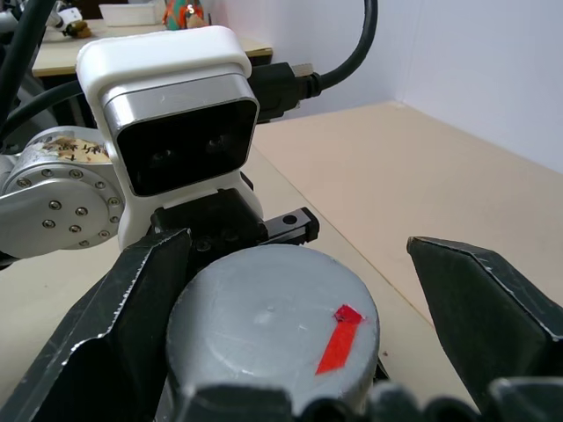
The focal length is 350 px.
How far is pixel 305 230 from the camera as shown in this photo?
13.8 cm

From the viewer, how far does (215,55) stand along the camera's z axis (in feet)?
0.311

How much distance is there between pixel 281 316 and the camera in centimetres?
7.9

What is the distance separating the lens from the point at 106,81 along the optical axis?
0.087 meters

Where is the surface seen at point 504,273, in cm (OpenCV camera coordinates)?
(4.5, 1.3, 6.8)

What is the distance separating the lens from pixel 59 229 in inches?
6.64

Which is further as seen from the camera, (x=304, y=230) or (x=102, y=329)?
(x=304, y=230)

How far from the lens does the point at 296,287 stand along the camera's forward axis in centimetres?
8.4

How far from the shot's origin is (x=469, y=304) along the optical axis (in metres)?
0.074

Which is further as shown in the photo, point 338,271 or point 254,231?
point 254,231

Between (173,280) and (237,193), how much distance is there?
0.172 ft

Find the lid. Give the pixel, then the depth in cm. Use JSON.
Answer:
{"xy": [269, 330], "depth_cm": 7.5}

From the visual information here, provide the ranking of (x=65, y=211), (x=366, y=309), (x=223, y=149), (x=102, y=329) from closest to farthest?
(x=102, y=329) < (x=366, y=309) < (x=223, y=149) < (x=65, y=211)

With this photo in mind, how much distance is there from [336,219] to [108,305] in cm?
37.5

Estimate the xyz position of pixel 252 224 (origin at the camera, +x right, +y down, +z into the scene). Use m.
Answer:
(-0.008, 0.006, 0.125)

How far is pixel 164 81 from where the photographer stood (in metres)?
0.091

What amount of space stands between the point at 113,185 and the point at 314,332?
0.134 meters

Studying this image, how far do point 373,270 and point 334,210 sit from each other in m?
0.107
